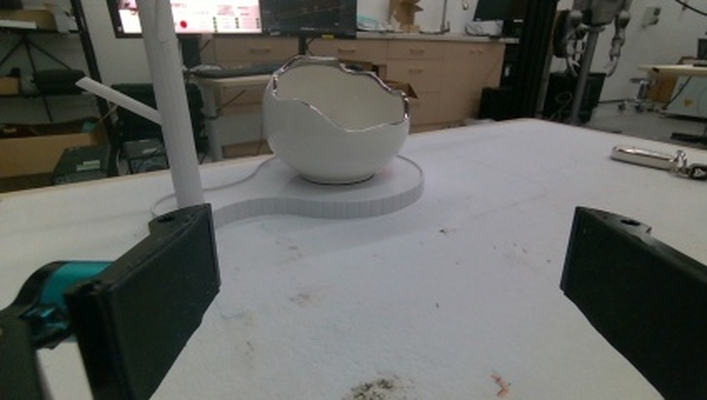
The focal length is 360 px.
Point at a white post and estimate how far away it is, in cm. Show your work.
Position in the image: (167, 92)
Edges: (157, 104), (185, 99)
Apparent size = √((185 − 157)² + (104 − 99)²) = 28 px
Physical size ≈ 1.9 cm
Distance from the camera = focal length × physical size ÷ apparent size = 360 × 1.9 ÷ 28 = 24.4 cm
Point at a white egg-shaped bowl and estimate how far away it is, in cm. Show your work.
Position in the image: (344, 142)
Edges: (263, 95), (397, 150)
Apparent size = √((397 − 263)² + (150 − 95)²) = 145 px
Physical size ≈ 12.4 cm
Distance from the camera = focal length × physical size ÷ apparent size = 360 × 12.4 ÷ 145 = 30.8 cm
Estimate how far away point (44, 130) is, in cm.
212.6
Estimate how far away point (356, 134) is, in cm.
28.7
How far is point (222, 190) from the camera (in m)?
0.319
